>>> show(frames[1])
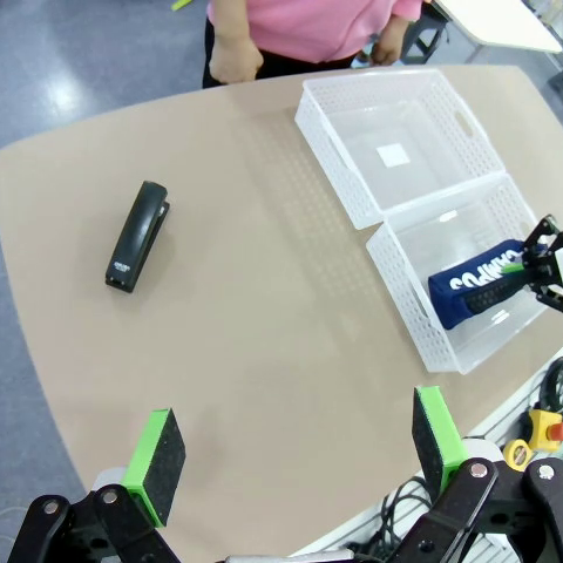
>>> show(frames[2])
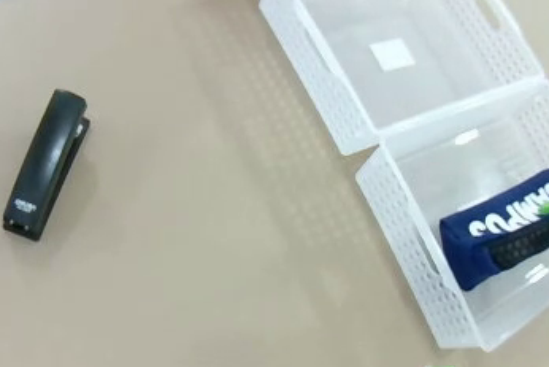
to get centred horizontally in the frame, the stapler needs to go right.
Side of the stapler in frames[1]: left.
